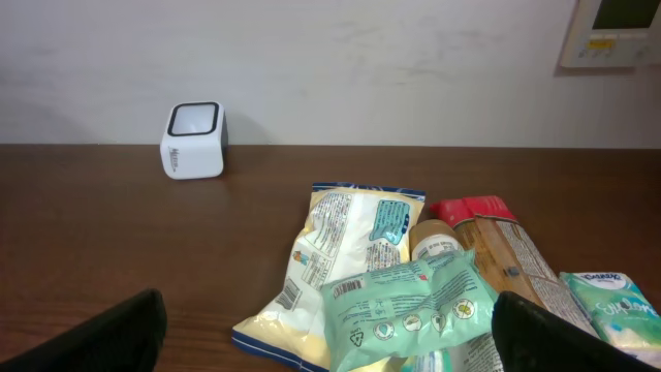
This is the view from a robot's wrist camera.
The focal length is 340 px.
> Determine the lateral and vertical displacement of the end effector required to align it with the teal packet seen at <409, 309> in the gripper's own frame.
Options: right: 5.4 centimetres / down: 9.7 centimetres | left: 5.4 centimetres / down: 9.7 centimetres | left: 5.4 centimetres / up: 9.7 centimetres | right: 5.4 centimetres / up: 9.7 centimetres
right: 5.4 centimetres / down: 9.7 centimetres
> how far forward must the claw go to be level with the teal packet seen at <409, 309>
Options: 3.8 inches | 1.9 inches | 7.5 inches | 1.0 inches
3.8 inches
